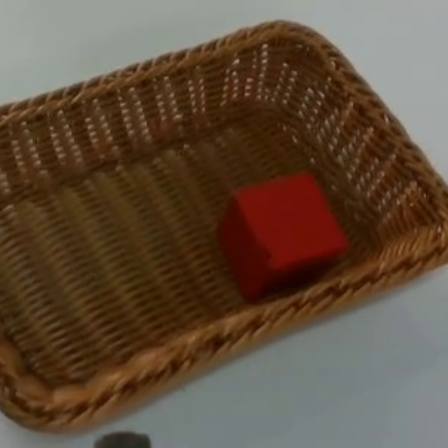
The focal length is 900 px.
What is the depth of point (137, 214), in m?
0.55
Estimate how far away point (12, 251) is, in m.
0.53
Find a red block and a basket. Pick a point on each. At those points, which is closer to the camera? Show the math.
Red block: pixel (282, 236), depth ≈ 49.3 cm
Basket: pixel (61, 211), depth ≈ 54.8 cm
Depths: 49.3 < 54.8
Closer: red block
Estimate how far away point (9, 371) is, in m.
0.44
